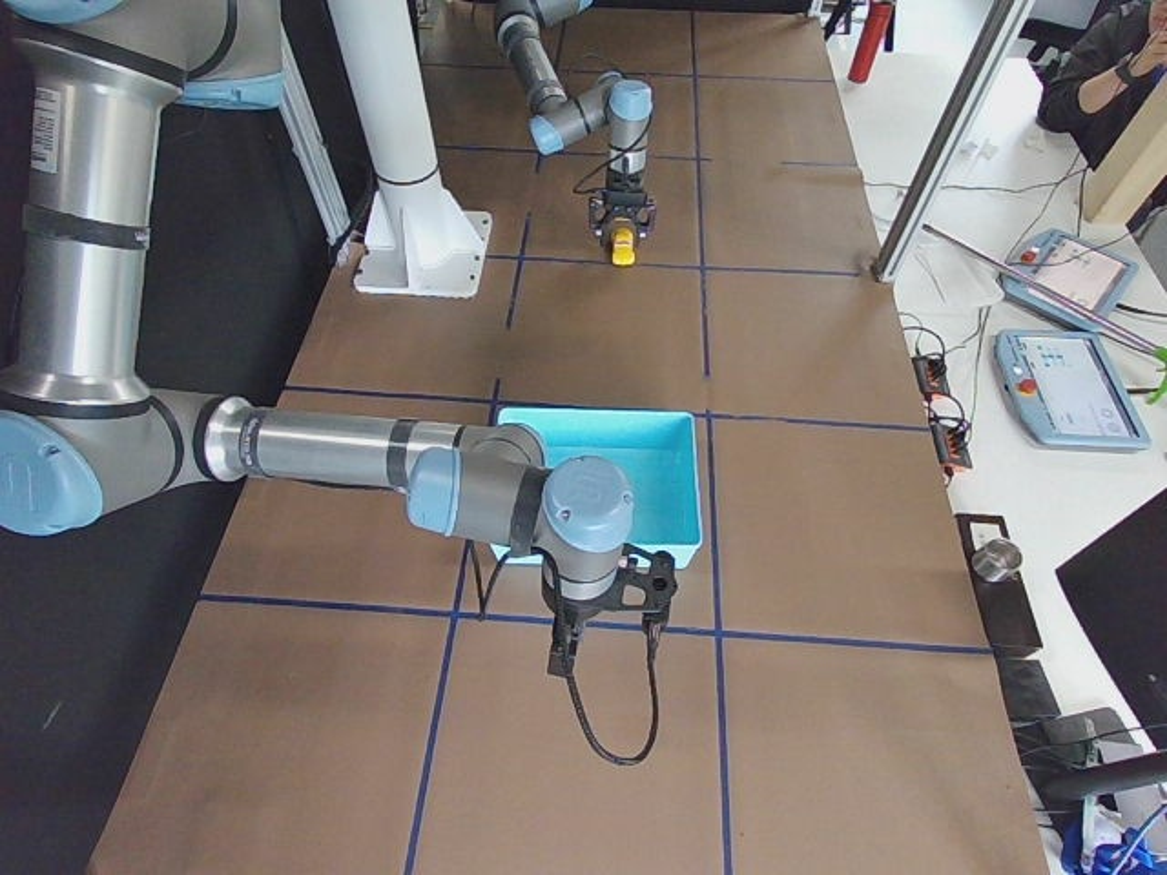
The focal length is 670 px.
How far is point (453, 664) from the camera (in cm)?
98.2
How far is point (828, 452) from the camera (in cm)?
119.3
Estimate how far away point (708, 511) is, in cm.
113.0
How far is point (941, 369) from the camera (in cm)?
137.4
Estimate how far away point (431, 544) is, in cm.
108.9
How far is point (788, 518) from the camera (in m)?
1.119
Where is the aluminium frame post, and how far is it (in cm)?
(1003, 28), 101.6 cm
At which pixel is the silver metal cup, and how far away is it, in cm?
(992, 560), 108.3 cm
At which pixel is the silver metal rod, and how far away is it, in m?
(1049, 290), 1.501 m
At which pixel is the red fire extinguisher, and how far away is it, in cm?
(861, 68), 208.9 cm
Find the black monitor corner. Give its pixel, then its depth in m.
(1118, 582), 0.898 m
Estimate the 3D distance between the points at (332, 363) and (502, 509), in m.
0.873
